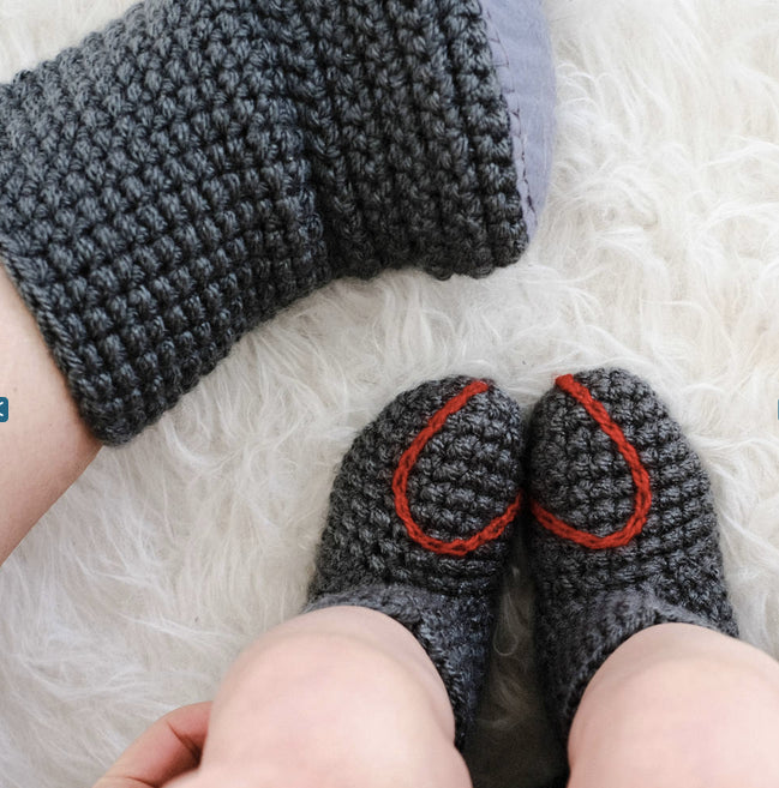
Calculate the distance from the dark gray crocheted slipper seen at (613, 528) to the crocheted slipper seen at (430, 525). 63 mm
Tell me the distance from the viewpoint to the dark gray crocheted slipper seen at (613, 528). 447 mm
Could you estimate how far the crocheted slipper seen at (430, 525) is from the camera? 450 mm
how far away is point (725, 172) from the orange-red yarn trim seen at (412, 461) 148 mm
